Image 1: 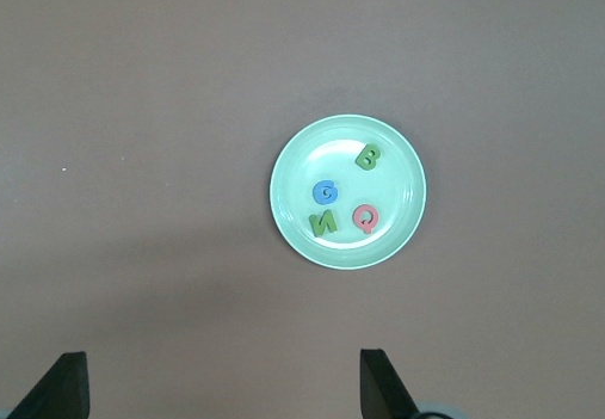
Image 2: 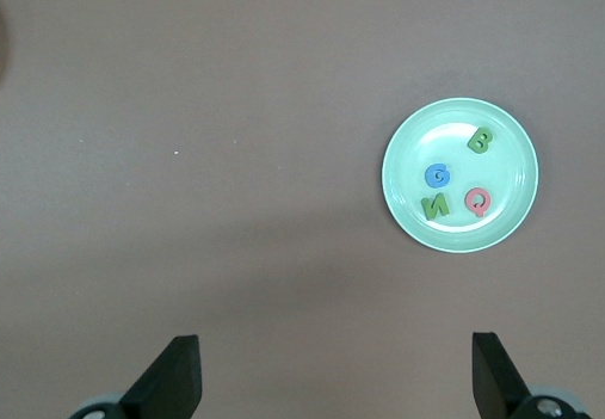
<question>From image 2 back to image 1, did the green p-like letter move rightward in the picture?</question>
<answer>No.</answer>
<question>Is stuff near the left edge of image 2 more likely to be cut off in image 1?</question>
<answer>Yes.</answer>
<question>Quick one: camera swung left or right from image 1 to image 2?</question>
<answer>Left.</answer>
